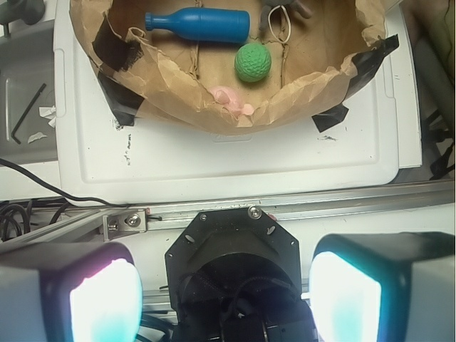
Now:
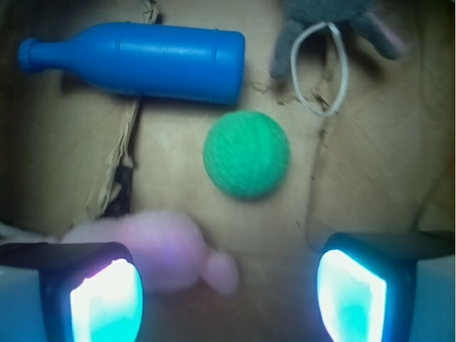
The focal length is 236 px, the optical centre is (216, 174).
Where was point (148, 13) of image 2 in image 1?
[197, 3]
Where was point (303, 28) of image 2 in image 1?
[271, 8]
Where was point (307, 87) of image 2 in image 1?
[273, 35]
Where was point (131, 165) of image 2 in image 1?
[197, 76]
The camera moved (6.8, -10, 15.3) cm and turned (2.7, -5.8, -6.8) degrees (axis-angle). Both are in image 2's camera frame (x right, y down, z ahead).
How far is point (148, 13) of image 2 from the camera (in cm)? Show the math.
Match in image 1: (197, 3)
Lens distortion: too large to triangulate
Depth ≈ 14.0 cm
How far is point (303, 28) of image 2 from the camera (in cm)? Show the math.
Match in image 1: (271, 8)
Lens distortion: too large to triangulate
Depth ≈ 11.4 cm
